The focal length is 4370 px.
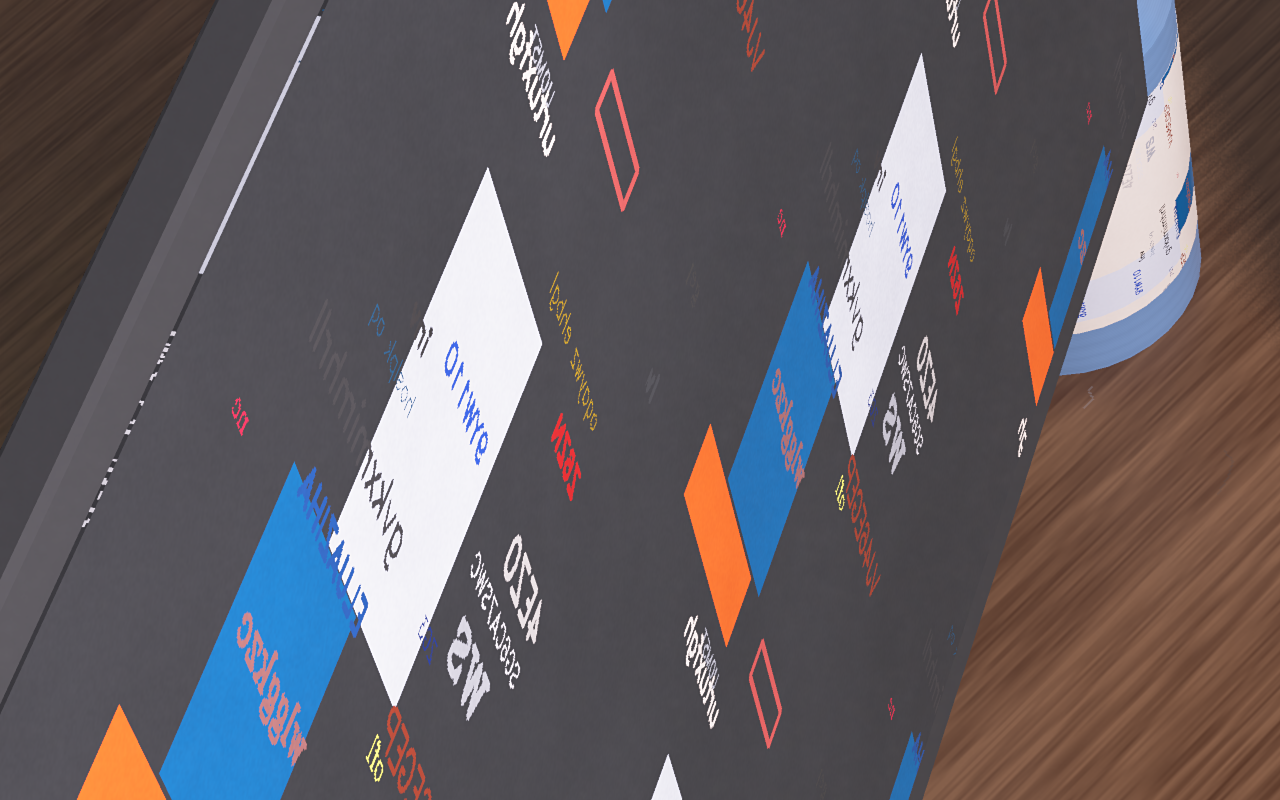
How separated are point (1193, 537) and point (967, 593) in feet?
0.515

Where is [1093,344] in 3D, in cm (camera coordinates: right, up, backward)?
(10.2, 1.3, -98.5)

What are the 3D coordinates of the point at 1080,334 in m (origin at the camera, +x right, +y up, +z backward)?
(0.099, 0.015, -0.981)

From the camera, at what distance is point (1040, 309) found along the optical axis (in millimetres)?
837

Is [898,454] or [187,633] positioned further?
[898,454]

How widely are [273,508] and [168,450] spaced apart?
0.104 feet

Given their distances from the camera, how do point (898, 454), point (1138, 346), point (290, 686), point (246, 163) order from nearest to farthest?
1. point (246, 163)
2. point (290, 686)
3. point (898, 454)
4. point (1138, 346)

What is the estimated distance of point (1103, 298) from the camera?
3.192 feet

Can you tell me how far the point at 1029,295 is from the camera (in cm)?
82.6

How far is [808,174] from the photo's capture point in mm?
675

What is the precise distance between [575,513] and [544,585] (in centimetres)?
1.3

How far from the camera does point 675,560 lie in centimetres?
64.2

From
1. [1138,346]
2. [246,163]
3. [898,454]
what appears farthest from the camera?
[1138,346]

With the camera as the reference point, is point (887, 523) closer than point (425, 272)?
No

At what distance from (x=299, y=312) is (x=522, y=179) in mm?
69

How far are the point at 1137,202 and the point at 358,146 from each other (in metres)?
0.473

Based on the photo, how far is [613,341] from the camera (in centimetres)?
59.9

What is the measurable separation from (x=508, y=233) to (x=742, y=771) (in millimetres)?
164

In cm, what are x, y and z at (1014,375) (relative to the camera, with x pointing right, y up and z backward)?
(7.1, 0.5, -82.5)

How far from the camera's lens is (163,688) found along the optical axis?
18.67 inches

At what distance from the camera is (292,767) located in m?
0.513

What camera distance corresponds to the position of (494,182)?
1.791ft

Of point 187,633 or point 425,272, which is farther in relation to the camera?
point 425,272
